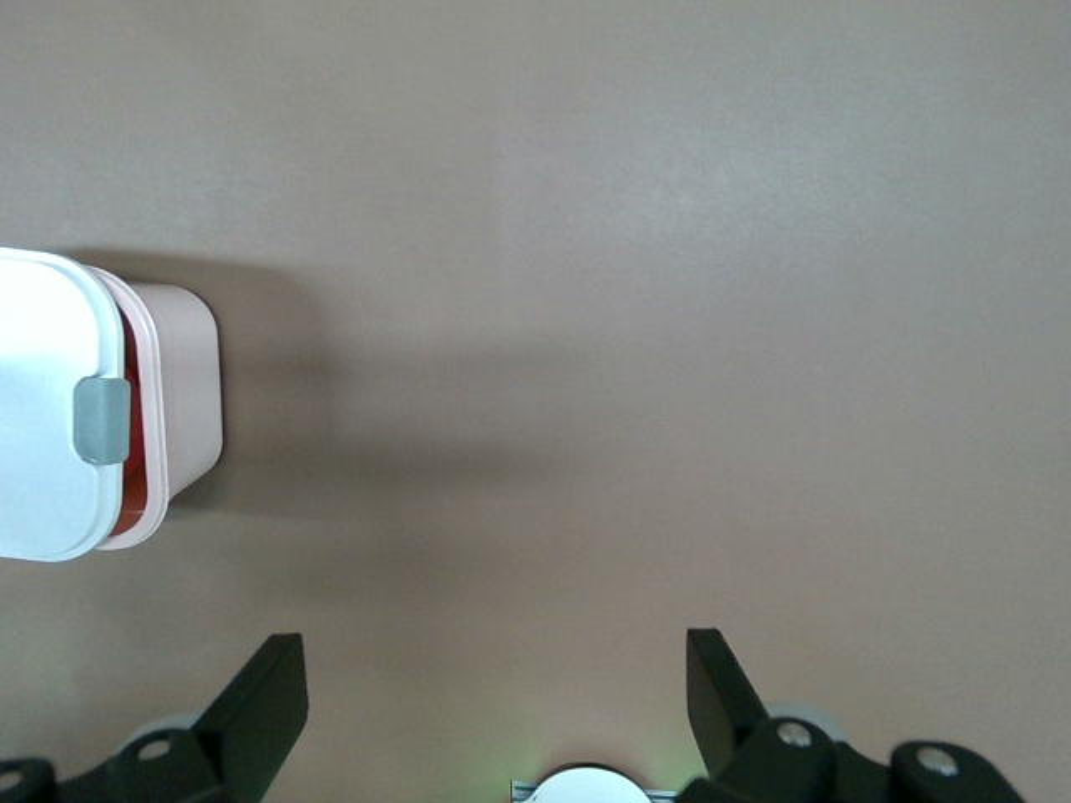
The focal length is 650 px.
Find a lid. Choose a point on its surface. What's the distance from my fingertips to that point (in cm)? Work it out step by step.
Where the fingertips would meet: at (496, 639), depth ≈ 16.4 cm
Lid: at (64, 392), depth ≈ 47.8 cm
Forward = object depth − fingertip depth = 47.8 − 16.4 = 31.4 cm
Right of the fingertips ≈ -34.3 cm
Down from the fingertips ≈ -6.9 cm
Total distance = √(forward² + right² + down²) = √(31.4² + (-34.3)² + (-6.9)²) = 47.0 cm
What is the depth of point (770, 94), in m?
0.552
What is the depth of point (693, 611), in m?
0.665
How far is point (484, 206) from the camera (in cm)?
59.7
